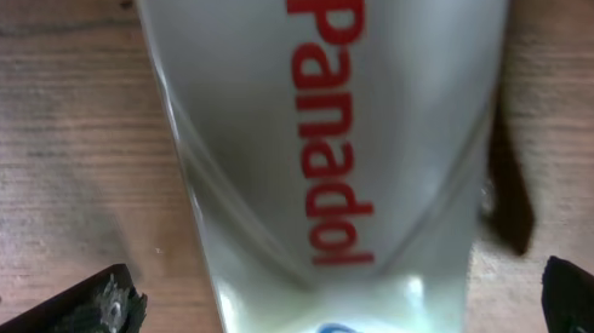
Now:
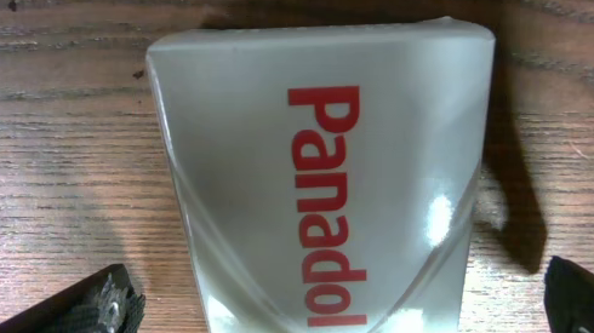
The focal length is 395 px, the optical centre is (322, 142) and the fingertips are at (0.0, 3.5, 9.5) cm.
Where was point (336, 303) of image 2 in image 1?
[341, 239]
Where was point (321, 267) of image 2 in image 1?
[325, 200]
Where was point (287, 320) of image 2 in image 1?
[291, 260]
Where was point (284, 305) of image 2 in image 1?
[287, 245]
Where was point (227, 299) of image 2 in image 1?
[227, 241]
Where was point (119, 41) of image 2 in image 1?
out of view
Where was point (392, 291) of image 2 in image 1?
[400, 227]
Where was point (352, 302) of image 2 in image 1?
[358, 238]
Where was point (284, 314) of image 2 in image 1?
[288, 254]
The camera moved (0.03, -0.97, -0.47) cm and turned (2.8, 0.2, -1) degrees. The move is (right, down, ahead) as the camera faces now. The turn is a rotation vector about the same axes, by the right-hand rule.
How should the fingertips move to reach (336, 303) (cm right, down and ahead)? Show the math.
Match in image 1: (341, 239)
Lens distortion: small
With the camera's turn undone = (341, 239) rotated by (-2.8, -0.2, 1) degrees = (338, 260)
Disparity in y = 260 − 303 = -43 px
Pixels from centre = 260 − 142 = 118 px
Depth = (focal length × move down − pixels from centre × move ahead) ÷ disparity = (395 × (-0.97) − 118 × (-0.47)) ÷ (-43) = (-383.15 − (-55.46)) ÷ (-43) = -327.69 ÷ (-43) = 7.6 cm
Right of the camera = (x − centre x) × depth ÷ focal length = (336 − 322) × 7.6 ÷ 395 = 0.3 cm
Down from the camera = (y − centre y) × depth ÷ focal length = (303 − 142) × 7.6 ÷ 395 = 3.1 cm
From the fingertips = (right, down, depth) − fingertips = (0.3, 3.1, 7.6) − (0.0, 3.5, 9.5) = (0.3, -0.4, -1.9) cm
Between the fingers? maybe
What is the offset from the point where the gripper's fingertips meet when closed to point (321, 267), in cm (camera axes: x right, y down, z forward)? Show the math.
Match in image 1: (325, 200)
Lens distortion: small
With the camera's turn undone = (325, 200) rotated by (-2.8, -0.2, 1) degrees = (322, 220)
Disparity in y = 220 − 267 = -47 px
Pixels from centre = 220 − 142 = 78 px
Depth = (focal length × move down − pixels from centre × move ahead) ÷ disparity = (395 × (-0.97) − 78 × (-0.47)) ÷ (-47) = (-383.15 − (-36.66)) ÷ (-47) = -346.49 ÷ (-47) = 7.4 cm
Right of the camera = (x − centre x) × depth ÷ focal length = (321 − 322) × 7.4 ÷ 395 = 0.0 cm
Down from the camera = (y − centre y) × depth ÷ focal length = (267 − 142) × 7.4 ÷ 395 = 2.3 cm
From the fingertips = (right, down, depth) − fingertips = (0.0, 2.3, 7.4) − (0.0, 3.5, 9.5) = (0.0, -1.2, -2.1) cm
Between the fingers? no
